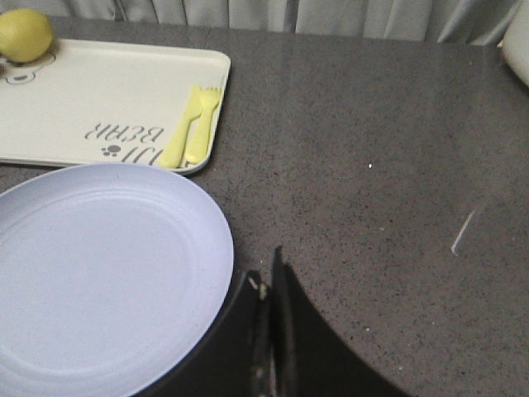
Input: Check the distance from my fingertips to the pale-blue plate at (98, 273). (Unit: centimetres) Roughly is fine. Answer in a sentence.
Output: It's 27 cm.
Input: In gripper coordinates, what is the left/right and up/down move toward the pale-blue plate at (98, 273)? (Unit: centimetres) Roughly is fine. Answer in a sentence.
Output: Go 14 cm left and 11 cm down.
